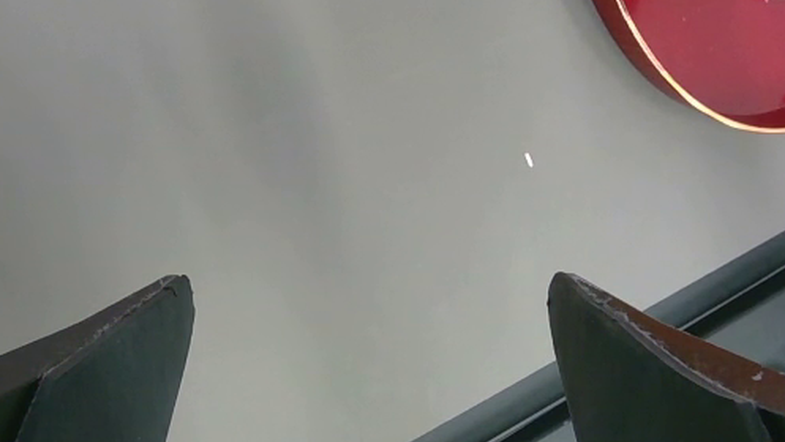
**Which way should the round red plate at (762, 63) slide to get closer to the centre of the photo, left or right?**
Left

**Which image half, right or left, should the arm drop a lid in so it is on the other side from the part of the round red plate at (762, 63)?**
Left

